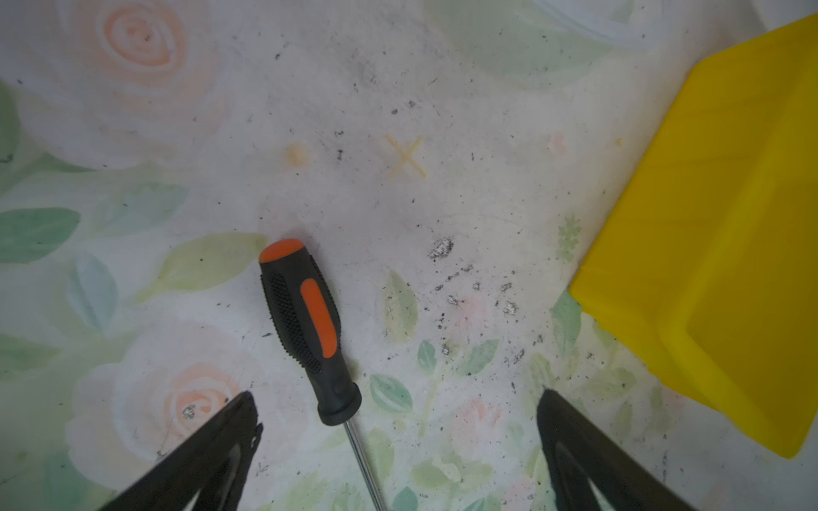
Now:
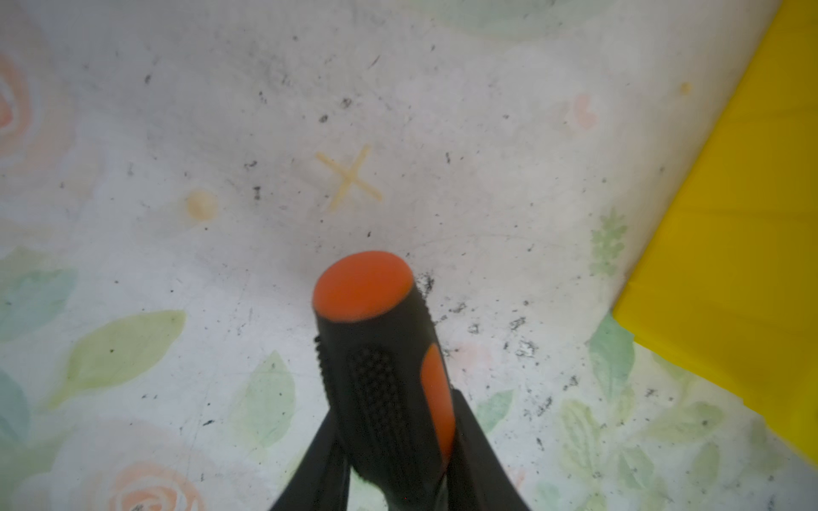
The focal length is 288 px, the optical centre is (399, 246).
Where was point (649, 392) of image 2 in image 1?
[589, 355]
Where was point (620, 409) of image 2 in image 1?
[569, 366]
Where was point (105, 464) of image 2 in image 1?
[171, 362]
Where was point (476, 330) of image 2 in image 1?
[477, 287]
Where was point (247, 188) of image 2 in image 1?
[333, 149]
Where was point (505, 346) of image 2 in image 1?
[496, 304]
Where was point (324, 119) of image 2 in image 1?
[394, 112]
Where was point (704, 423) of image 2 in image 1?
[623, 385]
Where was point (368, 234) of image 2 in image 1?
[413, 201]
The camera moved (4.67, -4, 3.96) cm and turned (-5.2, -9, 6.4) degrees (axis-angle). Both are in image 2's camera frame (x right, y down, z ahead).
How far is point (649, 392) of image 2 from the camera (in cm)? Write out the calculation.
In image 1: (589, 355)
Lens distortion: small, but non-square pixels can throw off triangulation
Estimated depth: about 17.5 cm
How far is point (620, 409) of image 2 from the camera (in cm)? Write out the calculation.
In image 1: (569, 366)
Lens distortion: small, but non-square pixels can throw off triangulation
Estimated depth: about 17.4 cm
